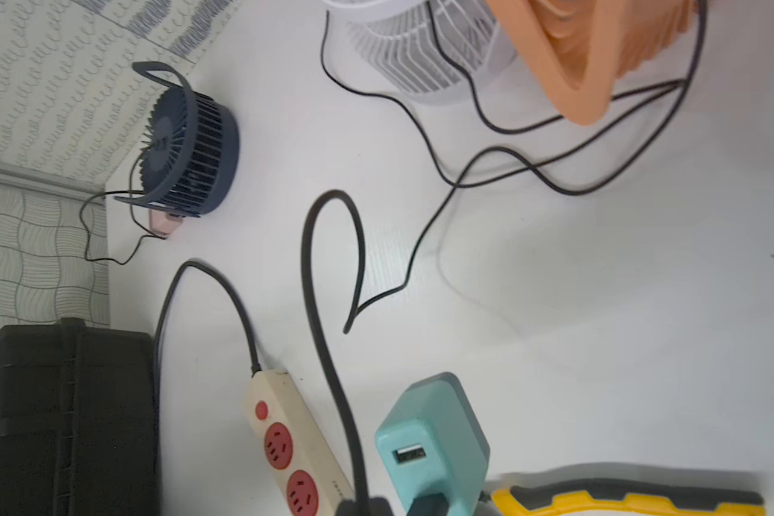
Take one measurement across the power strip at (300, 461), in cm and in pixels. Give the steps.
Real size ≈ 5.5 cm
Edges: (273, 474), (329, 448)
Size in the image = sqrt((329 - 273)^2 + (474 - 448)^2) = 62 px
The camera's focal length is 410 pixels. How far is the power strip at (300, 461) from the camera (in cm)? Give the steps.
Distance = focal length * real size / size in the image = 410 * 5.5 / 62 = 36.4 cm
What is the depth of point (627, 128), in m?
0.24
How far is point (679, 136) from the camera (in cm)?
22.1
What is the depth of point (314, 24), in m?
0.43
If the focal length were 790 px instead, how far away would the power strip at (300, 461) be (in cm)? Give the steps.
Distance = focal length * real size / size in the image = 790 * 5.5 / 62 = 70.1 cm
